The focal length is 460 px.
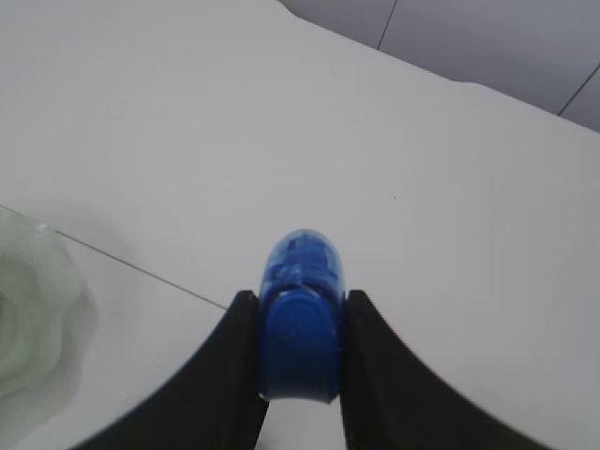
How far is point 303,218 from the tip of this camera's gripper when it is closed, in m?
0.475

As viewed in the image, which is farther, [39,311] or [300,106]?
[300,106]

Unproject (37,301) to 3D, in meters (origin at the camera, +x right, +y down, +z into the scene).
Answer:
(-0.261, 0.092, 0.457)

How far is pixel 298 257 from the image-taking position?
0.376 feet

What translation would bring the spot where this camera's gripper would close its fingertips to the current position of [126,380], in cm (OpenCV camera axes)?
(-16.6, 13.9, 32.0)

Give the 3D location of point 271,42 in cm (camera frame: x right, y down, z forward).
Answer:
(-5.3, -28.4, 79.4)

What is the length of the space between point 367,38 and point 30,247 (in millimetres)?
747

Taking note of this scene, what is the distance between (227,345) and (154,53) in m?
0.713

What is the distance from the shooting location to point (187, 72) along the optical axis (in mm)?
706

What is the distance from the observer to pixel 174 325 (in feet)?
1.579

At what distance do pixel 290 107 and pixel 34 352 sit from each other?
464 millimetres

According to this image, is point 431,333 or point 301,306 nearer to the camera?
point 301,306

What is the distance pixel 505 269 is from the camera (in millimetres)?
612

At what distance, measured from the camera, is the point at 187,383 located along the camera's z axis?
7.6 cm

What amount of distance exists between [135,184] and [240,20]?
0.395 meters

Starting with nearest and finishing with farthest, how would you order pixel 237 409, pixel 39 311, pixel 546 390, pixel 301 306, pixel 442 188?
pixel 237 409 → pixel 301 306 → pixel 39 311 → pixel 546 390 → pixel 442 188

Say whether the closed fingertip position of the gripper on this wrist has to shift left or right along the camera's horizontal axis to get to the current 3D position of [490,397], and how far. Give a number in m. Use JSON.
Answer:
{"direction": "right", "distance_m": 0.207}

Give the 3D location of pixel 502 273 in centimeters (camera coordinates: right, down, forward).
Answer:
(26.3, 8.6, 60.8)

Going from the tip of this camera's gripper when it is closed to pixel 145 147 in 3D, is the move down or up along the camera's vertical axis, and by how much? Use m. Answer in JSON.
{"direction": "up", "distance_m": 0.105}

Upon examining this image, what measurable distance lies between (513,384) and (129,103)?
601 mm

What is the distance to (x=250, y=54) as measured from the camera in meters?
0.763

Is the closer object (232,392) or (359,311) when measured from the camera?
(232,392)

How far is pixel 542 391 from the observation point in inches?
20.51

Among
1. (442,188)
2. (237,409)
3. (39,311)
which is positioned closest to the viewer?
(237,409)

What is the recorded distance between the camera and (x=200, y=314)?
1.621 feet

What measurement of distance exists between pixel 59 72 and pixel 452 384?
0.651 metres

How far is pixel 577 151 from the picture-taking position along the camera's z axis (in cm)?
79.1
